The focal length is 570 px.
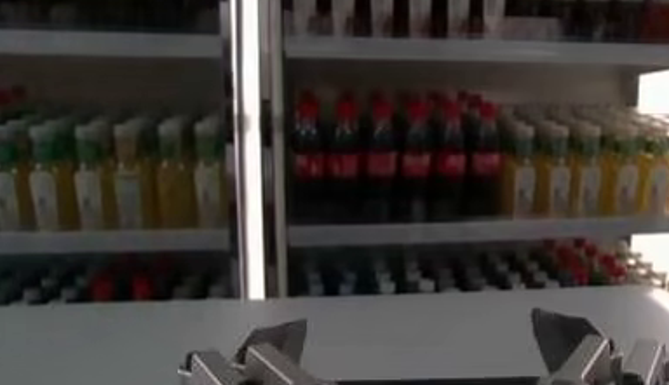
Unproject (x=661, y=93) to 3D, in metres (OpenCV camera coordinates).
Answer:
(0.859, -0.263, 1.405)

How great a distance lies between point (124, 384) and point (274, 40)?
725 mm

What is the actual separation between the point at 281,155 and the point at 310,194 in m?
0.104

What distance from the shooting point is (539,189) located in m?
1.136

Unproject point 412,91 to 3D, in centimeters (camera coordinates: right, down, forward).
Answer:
(19.9, -25.5, 143.3)

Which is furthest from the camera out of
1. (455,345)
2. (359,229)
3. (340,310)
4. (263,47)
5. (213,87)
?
(213,87)

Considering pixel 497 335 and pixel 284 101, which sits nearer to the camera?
pixel 497 335

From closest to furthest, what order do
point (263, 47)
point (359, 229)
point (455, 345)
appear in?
point (455, 345), point (263, 47), point (359, 229)

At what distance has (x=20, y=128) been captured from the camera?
1147 millimetres

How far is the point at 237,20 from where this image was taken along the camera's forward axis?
96.0cm

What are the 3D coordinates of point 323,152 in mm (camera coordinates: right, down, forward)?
(-18, -78, 1132)

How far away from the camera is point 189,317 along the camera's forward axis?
565 mm

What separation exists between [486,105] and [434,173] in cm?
18.2

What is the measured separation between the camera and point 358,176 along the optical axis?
3.742 ft

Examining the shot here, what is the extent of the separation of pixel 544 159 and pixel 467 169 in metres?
0.159

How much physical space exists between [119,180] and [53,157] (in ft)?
0.413

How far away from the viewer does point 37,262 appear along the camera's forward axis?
1.383 meters

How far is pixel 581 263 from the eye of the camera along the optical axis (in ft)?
4.013

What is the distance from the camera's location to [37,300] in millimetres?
1212

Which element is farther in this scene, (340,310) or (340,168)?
(340,168)

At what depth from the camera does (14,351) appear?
1.675 ft

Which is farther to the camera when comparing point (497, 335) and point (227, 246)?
point (227, 246)

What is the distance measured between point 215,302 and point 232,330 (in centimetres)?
7.2
